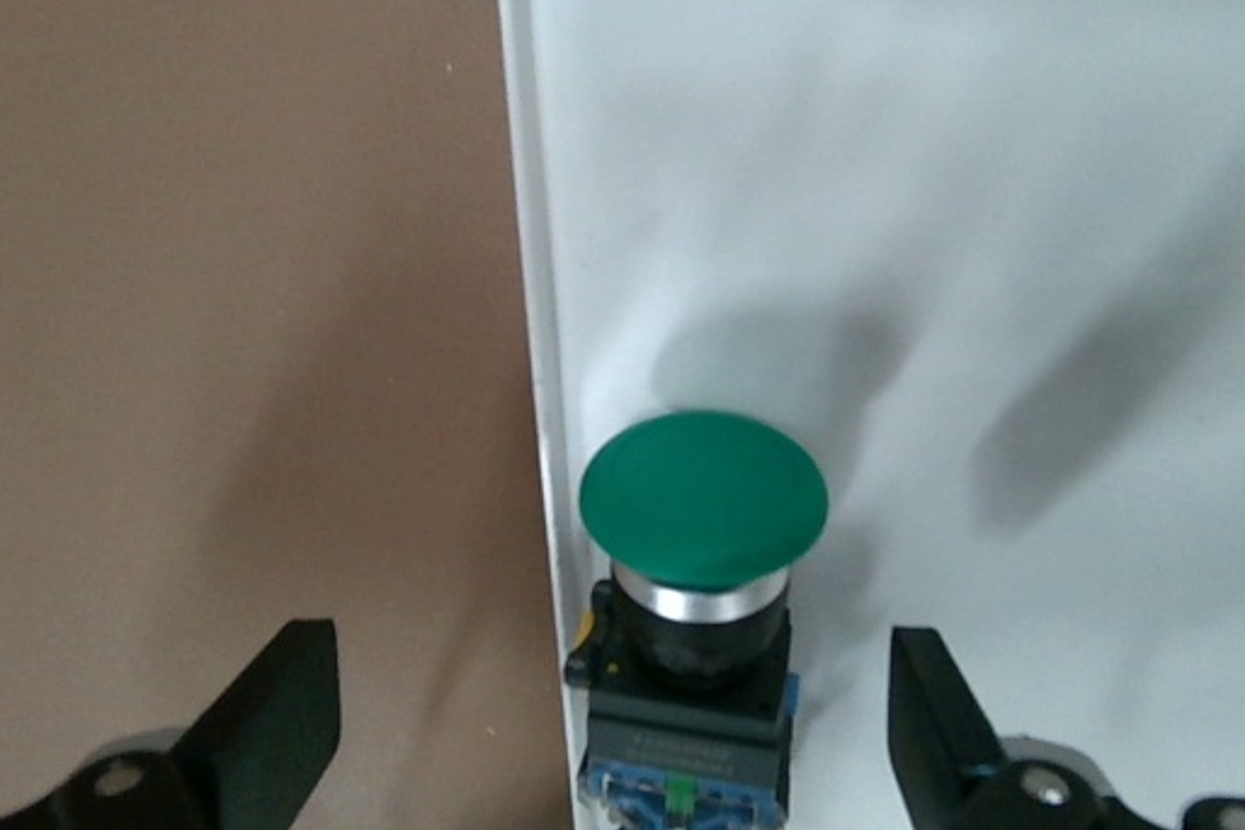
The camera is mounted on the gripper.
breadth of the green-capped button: 51 millimetres
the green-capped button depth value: 192 millimetres
